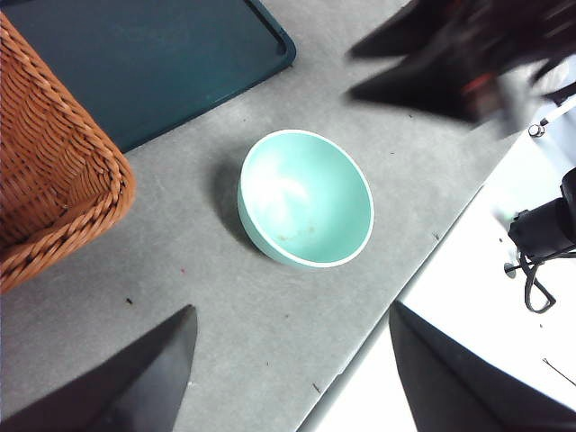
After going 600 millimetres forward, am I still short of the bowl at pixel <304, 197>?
nope
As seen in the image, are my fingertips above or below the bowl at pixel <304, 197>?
below
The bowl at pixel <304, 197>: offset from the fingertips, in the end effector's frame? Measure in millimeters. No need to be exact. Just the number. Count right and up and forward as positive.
(8, -49, 269)
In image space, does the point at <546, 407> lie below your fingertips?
yep
